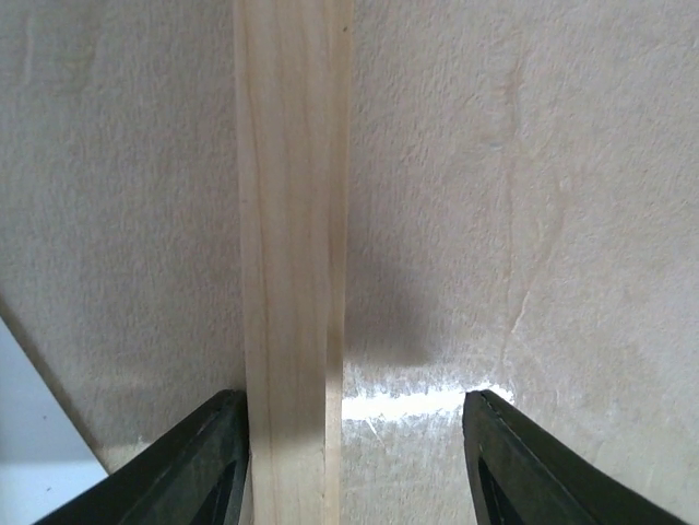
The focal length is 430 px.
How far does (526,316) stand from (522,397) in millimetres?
24

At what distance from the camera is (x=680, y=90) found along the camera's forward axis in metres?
0.10

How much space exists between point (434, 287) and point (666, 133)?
71mm

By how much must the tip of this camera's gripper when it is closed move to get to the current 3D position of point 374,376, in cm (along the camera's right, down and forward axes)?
(0.4, -0.6, 0.8)

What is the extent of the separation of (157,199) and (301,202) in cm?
2.8

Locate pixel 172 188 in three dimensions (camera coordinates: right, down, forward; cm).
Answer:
(-3.4, -1.4, 8.1)

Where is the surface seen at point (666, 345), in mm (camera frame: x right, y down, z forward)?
(94, 24, 126)

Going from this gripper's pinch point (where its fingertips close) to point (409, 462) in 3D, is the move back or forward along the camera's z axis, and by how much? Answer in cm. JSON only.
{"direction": "forward", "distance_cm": 1.8}

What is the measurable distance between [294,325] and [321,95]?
0.04m

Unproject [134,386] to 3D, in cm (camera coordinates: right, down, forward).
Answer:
(-4.6, 2.6, 8.9)

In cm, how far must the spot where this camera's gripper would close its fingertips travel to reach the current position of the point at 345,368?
1.1

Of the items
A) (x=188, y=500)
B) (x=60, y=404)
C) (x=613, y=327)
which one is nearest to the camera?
(x=188, y=500)

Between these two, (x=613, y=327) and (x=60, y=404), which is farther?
(x=613, y=327)

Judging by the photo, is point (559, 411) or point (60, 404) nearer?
point (60, 404)

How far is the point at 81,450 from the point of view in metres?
0.09

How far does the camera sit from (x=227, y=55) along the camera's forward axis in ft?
0.25

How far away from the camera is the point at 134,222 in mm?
81

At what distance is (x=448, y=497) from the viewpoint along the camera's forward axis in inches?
4.74

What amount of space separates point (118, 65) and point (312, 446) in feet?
0.27

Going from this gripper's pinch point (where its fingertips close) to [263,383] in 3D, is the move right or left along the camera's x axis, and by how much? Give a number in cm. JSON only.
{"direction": "left", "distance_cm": 1.9}

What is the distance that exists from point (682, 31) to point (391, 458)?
126 mm

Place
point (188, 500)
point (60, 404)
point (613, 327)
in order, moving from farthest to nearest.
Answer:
point (613, 327)
point (60, 404)
point (188, 500)

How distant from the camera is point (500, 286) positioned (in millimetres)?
106

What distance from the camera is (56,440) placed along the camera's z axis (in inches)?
3.46

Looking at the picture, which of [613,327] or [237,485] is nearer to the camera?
[237,485]

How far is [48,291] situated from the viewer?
3.16 inches

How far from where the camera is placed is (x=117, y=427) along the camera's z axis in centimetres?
9.1
